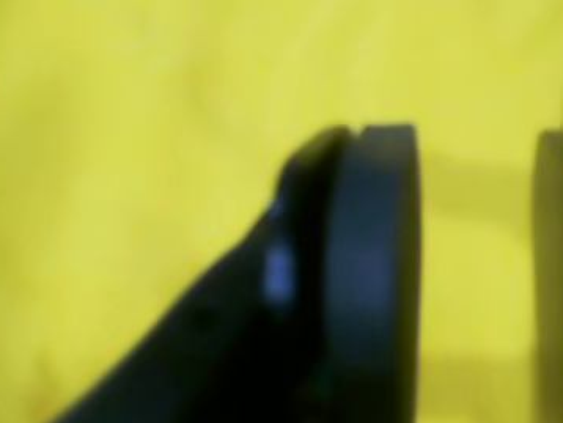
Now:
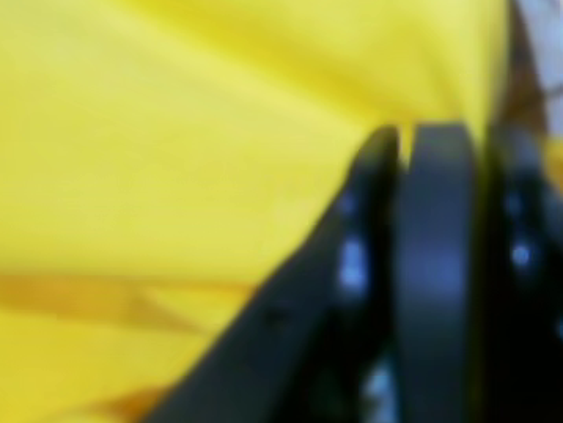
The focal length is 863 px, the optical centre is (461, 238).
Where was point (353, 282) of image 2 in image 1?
on the gripper
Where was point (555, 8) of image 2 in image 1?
out of view
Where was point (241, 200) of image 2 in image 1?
out of view
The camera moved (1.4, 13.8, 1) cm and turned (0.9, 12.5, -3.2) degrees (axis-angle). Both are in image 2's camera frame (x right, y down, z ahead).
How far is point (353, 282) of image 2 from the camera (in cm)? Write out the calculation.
Match in image 1: it moves with the camera, so can't triangulate
Estimated depth ≈ 8.8 cm
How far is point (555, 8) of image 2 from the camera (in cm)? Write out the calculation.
Match in image 1: out of view, so can't triangulate
Estimated depth ≈ 18.1 cm
